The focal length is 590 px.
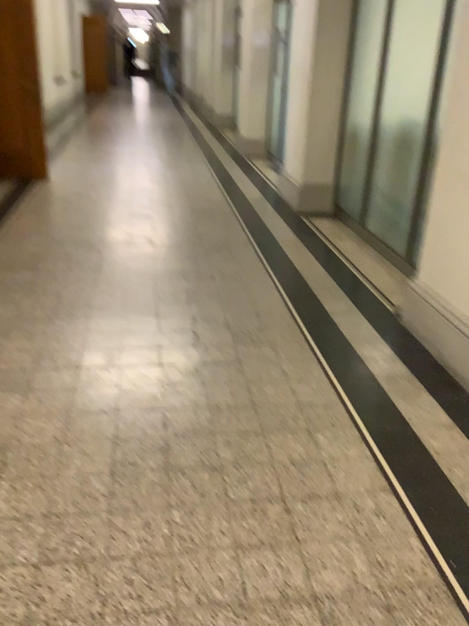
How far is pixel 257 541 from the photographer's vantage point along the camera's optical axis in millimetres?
1907

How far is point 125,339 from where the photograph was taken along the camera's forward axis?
125 inches

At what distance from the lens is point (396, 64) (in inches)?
172

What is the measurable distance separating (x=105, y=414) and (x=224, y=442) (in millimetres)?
538

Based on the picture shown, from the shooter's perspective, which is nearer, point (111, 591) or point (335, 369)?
point (111, 591)

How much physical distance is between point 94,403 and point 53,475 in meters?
0.49

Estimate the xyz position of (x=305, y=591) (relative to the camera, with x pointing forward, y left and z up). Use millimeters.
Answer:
(1740, -207, -816)

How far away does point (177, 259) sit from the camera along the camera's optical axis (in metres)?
4.41

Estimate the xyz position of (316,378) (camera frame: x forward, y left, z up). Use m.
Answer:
(2.88, -0.40, -0.32)

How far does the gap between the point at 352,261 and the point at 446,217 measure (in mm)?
1566

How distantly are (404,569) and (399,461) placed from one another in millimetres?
542

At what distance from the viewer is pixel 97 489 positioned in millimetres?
2107

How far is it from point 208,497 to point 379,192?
3.36m

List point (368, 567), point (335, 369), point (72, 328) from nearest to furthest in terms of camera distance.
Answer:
point (368, 567)
point (335, 369)
point (72, 328)

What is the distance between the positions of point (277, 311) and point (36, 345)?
139cm

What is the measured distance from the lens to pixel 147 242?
473 cm

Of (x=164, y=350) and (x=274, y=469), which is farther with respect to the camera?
(x=164, y=350)

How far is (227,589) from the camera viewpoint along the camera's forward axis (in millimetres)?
1741

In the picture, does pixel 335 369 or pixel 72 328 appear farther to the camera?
pixel 72 328

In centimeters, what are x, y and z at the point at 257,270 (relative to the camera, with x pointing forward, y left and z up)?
(427, -17, 31)

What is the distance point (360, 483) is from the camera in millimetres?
2187

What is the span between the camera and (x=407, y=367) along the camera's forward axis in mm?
3028

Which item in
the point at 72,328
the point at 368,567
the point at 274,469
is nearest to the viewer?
the point at 368,567
